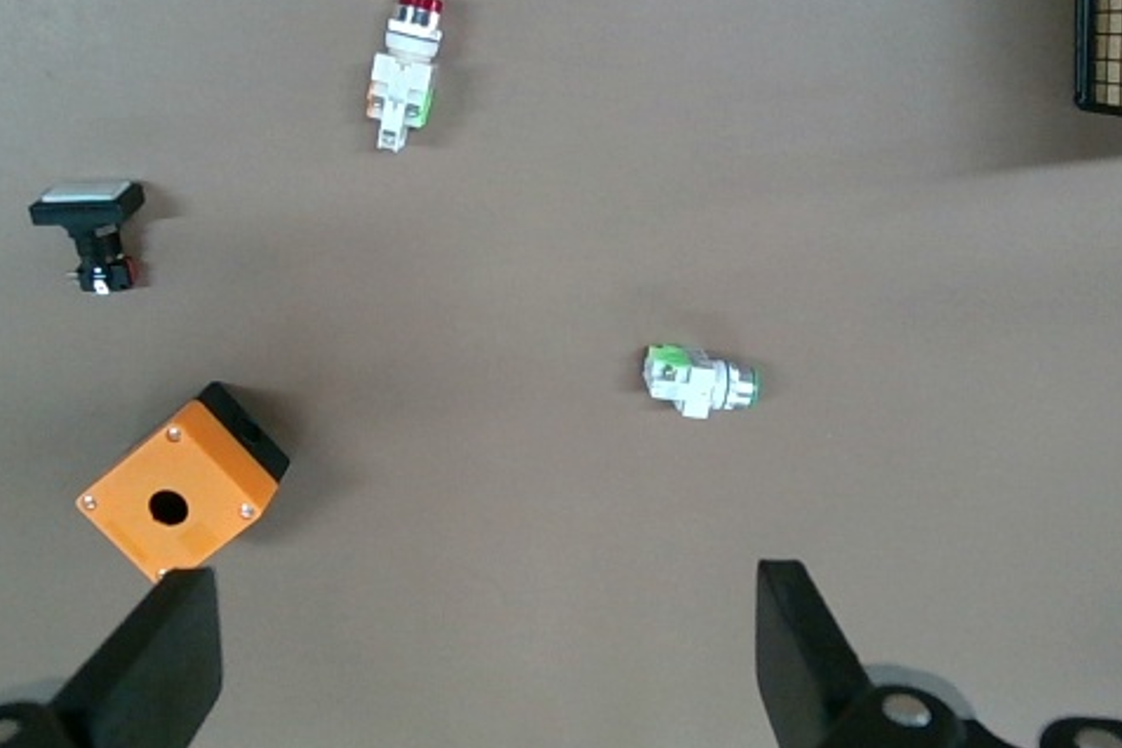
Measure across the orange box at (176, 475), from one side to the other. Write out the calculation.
Physical size ≈ 7.2 cm
Opposite edges: (146, 440), (232, 540)
Apparent size = sqrt((232 - 146)^2 + (540 - 440)^2) = 132 px
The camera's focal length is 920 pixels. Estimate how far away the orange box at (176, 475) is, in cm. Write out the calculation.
Distance from the camera = focal length * physical size / apparent size = 920 * 7.2 / 132 = 50.2 cm
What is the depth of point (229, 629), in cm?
58.4
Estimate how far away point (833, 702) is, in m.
0.113
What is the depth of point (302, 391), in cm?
54.7
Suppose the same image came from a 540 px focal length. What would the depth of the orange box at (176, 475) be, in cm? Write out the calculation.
Distance from the camera = focal length * physical size / apparent size = 540 * 7.2 / 132 = 29.5 cm
